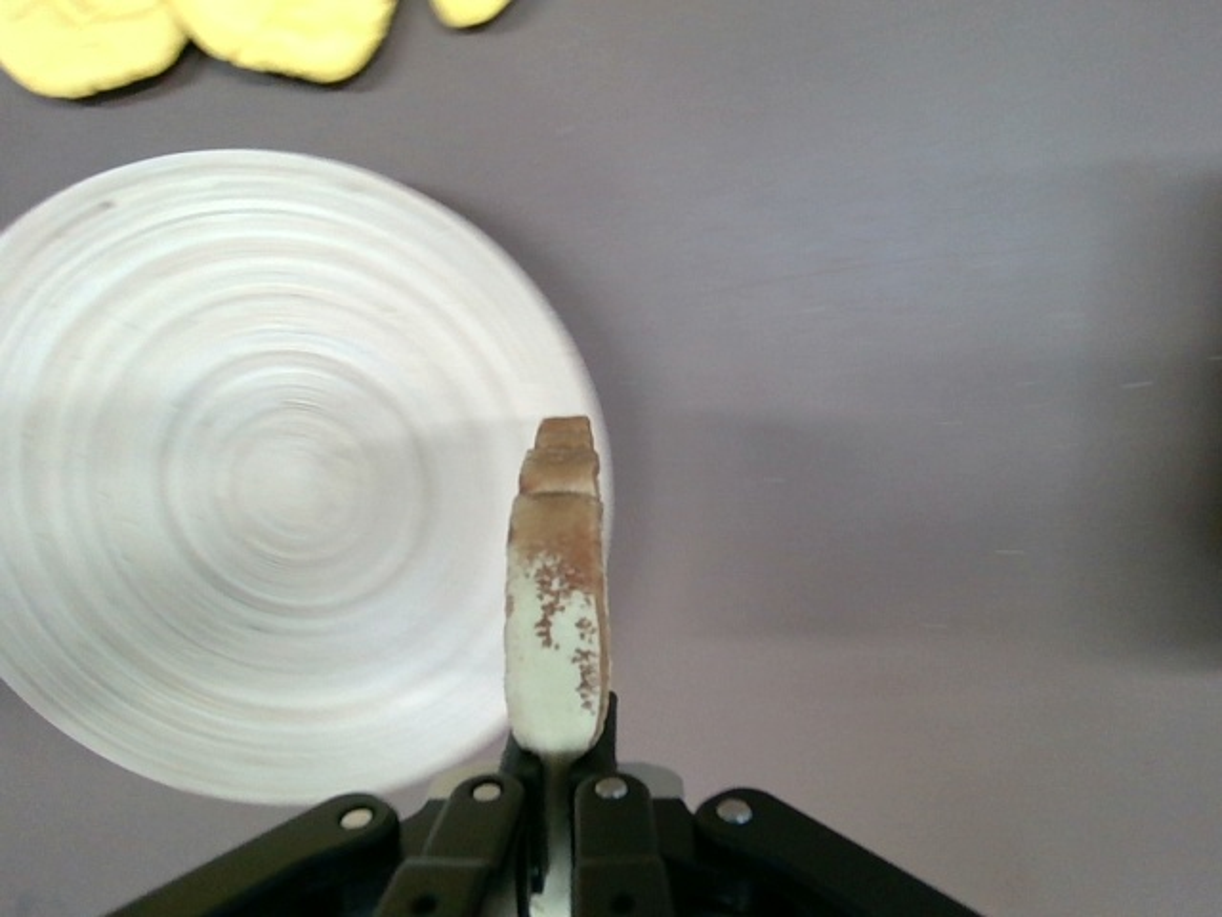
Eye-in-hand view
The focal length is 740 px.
Question: Tell me how wide the toast at 558,608 is.
Answer: Roughly 1.8cm.

Question: Give me the depth of the toast at 558,608.
Answer: Roughly 13.5cm.

